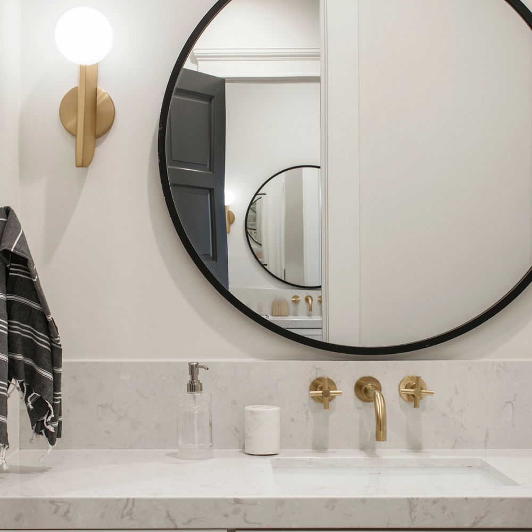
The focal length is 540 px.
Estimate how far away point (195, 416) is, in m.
1.13
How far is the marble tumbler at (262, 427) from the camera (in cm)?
112.0
